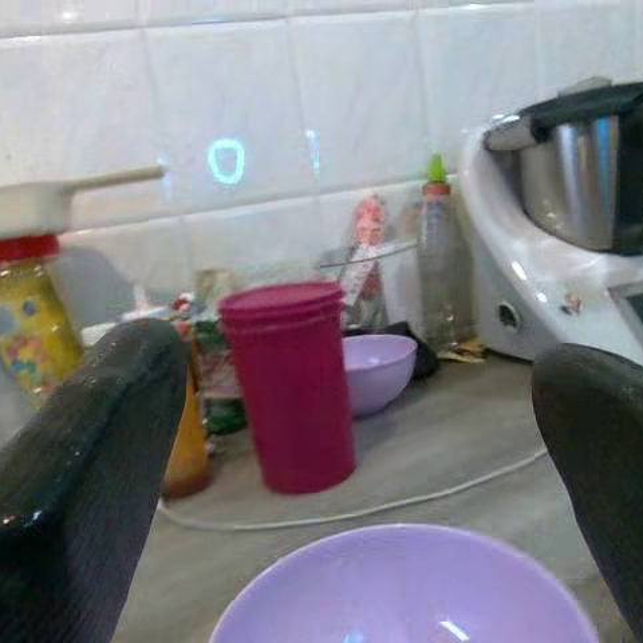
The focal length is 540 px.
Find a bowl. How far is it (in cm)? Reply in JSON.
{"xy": [393, 583], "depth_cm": 27.0}
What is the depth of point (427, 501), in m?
0.41
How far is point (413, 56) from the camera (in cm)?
77.7
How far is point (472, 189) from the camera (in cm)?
64.6
